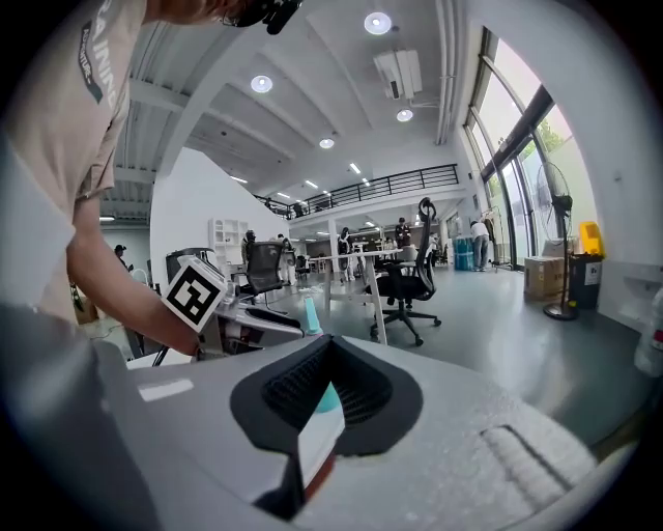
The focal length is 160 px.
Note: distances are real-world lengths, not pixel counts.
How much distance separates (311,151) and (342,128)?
176.5cm

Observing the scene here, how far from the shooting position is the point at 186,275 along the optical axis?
0.156 meters

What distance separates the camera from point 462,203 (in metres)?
4.483

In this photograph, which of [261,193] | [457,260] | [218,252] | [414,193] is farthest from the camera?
[261,193]

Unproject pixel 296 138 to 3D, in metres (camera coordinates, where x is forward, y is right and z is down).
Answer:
(5.510, -1.402, -5.101)

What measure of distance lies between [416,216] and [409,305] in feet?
21.894

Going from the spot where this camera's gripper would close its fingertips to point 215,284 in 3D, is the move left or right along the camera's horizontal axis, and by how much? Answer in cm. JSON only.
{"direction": "left", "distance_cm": 13.0}

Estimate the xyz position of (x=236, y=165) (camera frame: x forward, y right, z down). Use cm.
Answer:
(610.1, -441.0, -450.4)

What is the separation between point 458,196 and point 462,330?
532.8 cm

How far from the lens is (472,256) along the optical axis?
3.356 m

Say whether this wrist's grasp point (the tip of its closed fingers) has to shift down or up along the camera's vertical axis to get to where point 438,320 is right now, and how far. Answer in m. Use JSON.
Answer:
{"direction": "down", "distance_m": 0.502}

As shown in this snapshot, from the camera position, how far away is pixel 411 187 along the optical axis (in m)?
5.113

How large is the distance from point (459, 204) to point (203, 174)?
804.1 centimetres

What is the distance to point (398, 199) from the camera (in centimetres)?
522.6

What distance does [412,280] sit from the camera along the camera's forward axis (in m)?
1.250

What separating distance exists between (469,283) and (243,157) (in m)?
8.852

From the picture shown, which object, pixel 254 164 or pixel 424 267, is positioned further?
pixel 254 164

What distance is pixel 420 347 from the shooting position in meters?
0.999

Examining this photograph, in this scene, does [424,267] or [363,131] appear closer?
[424,267]

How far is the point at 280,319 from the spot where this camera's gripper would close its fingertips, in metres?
0.158

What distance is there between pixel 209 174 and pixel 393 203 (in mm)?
5686

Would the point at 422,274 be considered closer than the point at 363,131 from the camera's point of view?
Yes

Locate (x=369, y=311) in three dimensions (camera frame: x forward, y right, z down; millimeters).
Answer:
(1893, 485, 632)

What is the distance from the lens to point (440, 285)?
262.0 centimetres

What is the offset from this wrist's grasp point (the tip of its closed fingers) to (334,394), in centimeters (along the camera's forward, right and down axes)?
(12.3, 1.3, 18.2)

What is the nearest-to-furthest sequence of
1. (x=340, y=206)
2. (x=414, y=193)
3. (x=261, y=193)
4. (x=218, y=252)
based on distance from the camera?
(x=218, y=252) → (x=414, y=193) → (x=340, y=206) → (x=261, y=193)

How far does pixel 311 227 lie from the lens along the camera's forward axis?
283.97 inches
